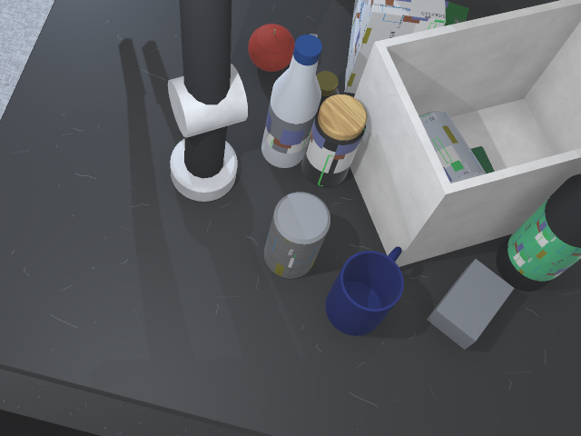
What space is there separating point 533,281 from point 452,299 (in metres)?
0.113

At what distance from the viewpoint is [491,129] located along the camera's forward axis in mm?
1110

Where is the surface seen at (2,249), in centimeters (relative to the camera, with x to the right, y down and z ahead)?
(-36.0, 3.9, 94.5)

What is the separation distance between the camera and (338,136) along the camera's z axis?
36.16 inches

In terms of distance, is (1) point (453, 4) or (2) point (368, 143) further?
(1) point (453, 4)

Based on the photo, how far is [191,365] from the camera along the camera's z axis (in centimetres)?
91.7

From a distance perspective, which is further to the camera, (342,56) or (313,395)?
(342,56)

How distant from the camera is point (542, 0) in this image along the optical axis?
1228 millimetres

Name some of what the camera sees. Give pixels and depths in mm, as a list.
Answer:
- can (296, 234): 872 mm
- mug (367, 289): 983 mm
- block (470, 304): 953 mm
- bottle (569, 223): 852 mm

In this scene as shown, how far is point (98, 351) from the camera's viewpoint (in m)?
0.909

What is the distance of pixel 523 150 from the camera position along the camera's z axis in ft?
3.617

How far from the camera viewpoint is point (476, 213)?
906mm

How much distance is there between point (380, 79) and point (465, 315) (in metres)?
0.305

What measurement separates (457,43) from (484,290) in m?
0.303

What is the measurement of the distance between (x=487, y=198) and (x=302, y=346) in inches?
11.16

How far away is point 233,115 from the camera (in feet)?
2.800

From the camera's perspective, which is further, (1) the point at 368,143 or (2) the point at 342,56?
(2) the point at 342,56

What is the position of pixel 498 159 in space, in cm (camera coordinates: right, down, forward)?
(29.2, -8.2, 109.1)
